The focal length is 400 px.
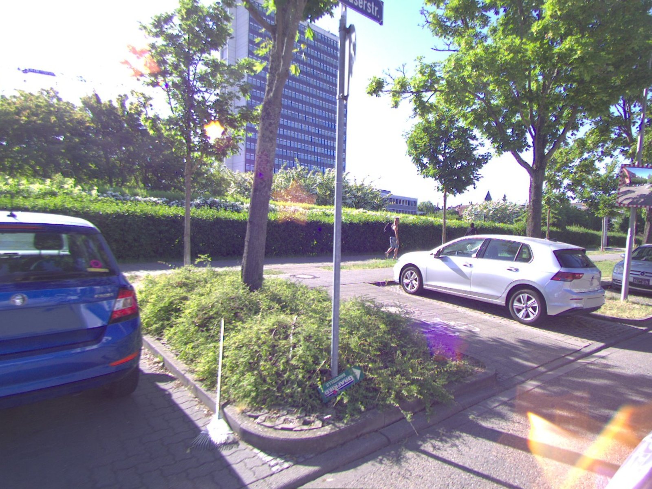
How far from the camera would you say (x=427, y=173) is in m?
15.8

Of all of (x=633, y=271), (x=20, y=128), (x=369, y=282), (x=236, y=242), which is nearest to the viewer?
(x=369, y=282)

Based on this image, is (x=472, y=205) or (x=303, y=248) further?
(x=472, y=205)

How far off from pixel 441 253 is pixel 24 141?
2206cm

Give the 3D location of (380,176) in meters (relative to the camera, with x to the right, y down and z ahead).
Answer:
(5.66, -6.72, 41.58)

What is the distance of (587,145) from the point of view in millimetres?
15432

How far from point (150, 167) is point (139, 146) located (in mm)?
1392

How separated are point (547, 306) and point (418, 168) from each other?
1092 cm

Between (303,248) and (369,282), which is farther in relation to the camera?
(303,248)

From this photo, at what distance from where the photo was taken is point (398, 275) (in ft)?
30.7

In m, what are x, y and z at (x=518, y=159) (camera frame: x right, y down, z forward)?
(5.13, -2.17, 10.63)

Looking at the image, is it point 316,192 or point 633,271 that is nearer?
point 633,271

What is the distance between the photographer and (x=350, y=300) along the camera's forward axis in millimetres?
7766

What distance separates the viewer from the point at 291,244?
1544 centimetres

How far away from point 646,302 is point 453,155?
7532 millimetres

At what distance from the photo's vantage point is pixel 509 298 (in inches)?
287

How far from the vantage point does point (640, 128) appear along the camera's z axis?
14.2m

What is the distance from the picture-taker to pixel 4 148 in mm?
19695

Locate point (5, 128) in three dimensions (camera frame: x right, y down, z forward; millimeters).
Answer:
(-14966, -5234, 19135)

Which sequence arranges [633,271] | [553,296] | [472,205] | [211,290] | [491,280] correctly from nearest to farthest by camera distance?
[211,290]
[553,296]
[491,280]
[633,271]
[472,205]

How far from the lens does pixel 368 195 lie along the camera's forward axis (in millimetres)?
40410

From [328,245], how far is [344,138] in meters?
13.4

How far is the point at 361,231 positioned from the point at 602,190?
838 inches
